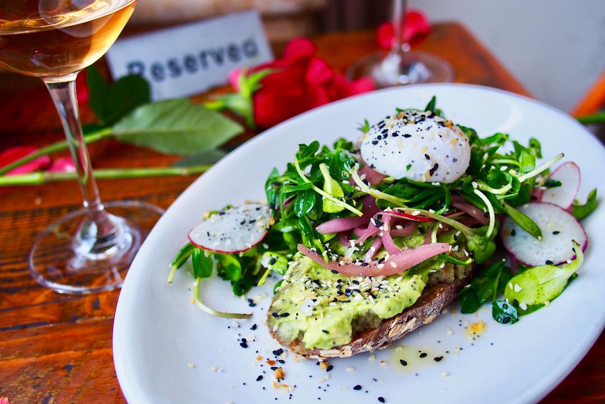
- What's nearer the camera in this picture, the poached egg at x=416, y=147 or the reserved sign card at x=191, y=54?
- The poached egg.
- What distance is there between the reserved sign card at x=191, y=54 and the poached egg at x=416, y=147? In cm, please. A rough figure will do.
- 32 cm.
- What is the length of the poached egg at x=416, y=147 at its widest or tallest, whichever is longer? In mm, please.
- 58 mm.
